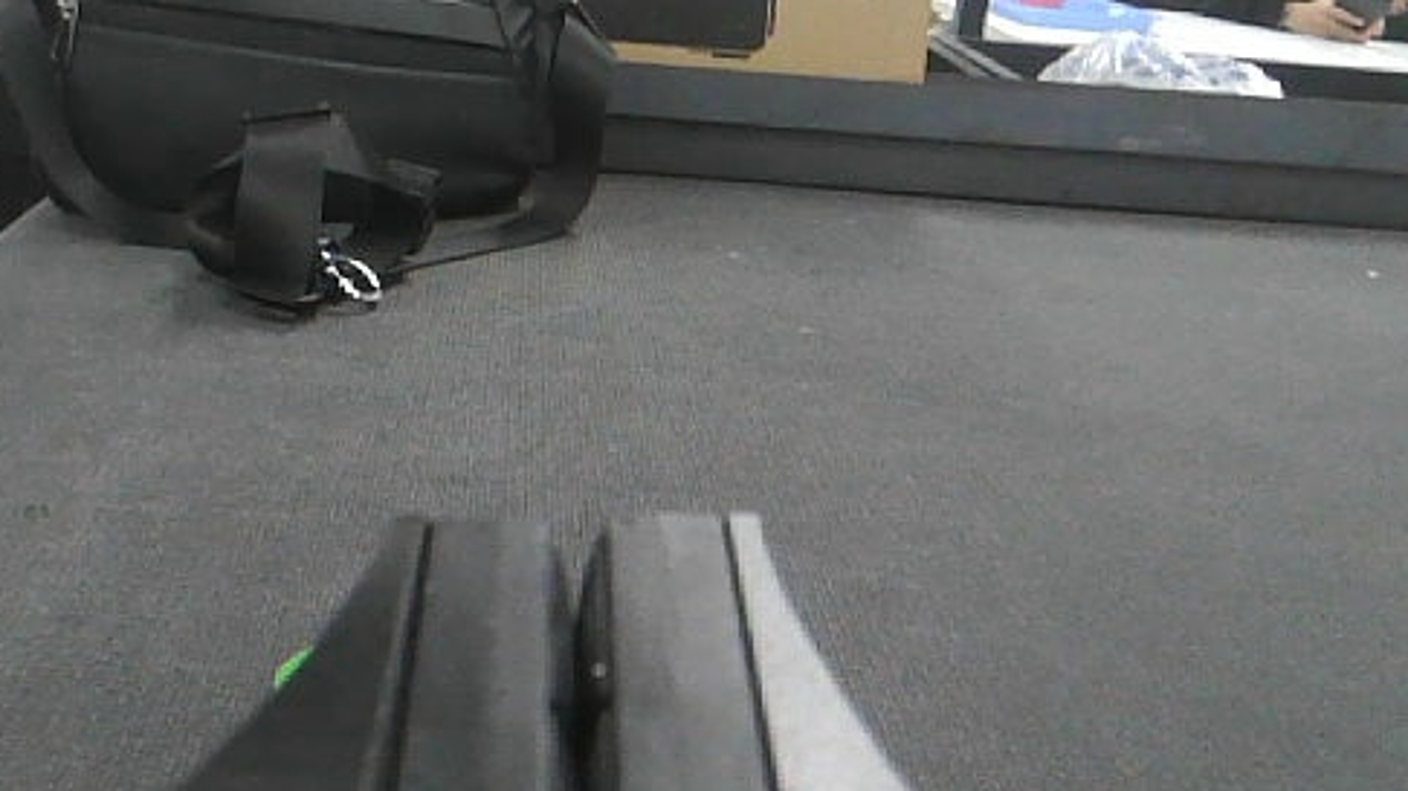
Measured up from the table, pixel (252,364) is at 0.0 centimeters.
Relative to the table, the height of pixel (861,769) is 18.5 centimeters.
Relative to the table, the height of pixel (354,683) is 18.5 centimeters.
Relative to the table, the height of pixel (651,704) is 18.5 centimeters.
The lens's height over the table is 23.7 centimeters.
